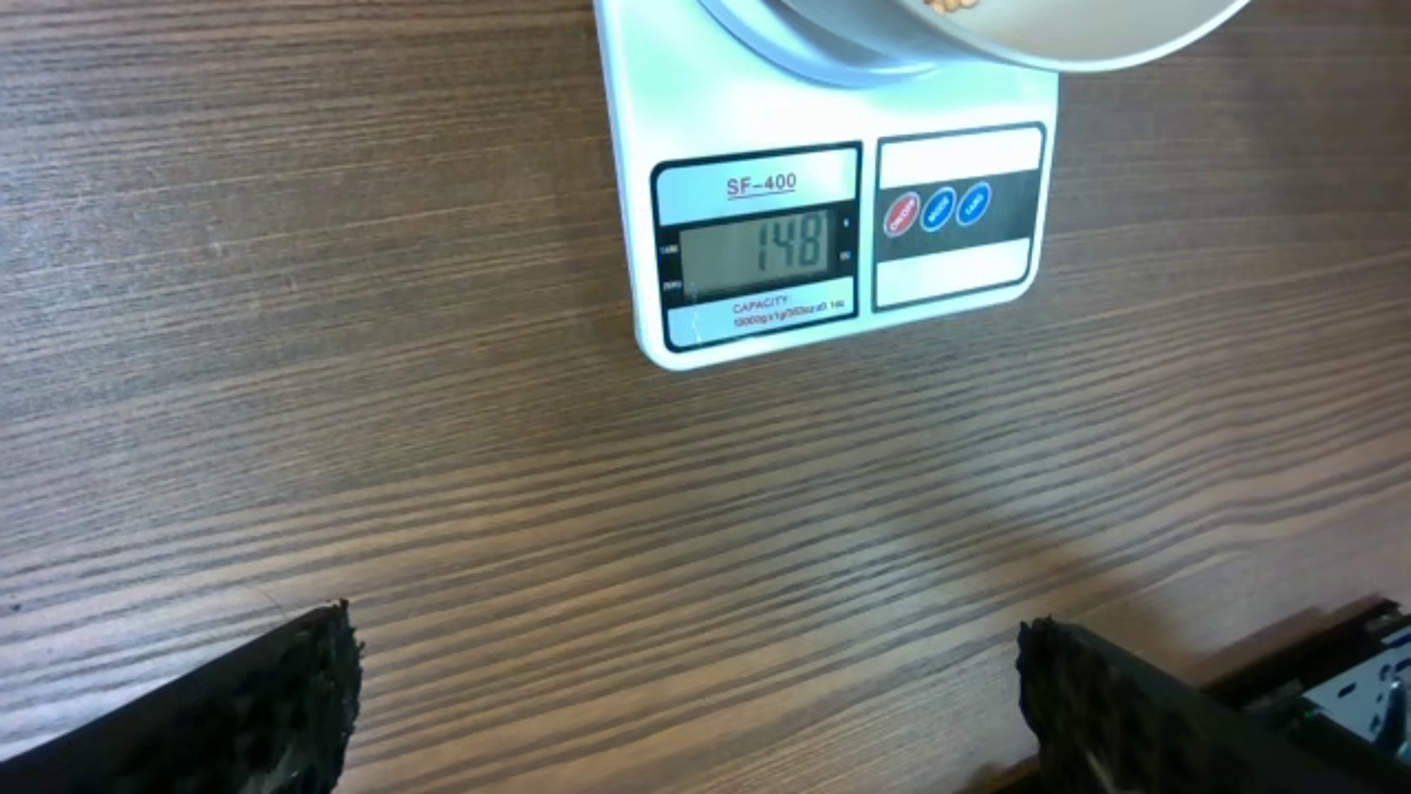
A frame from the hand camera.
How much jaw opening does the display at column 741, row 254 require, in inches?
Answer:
0.7 in.
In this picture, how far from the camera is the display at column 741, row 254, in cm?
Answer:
21.2 cm.
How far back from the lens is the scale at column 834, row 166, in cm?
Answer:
21.3 cm.
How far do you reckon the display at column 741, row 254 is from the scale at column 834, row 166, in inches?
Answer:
1.5 in.
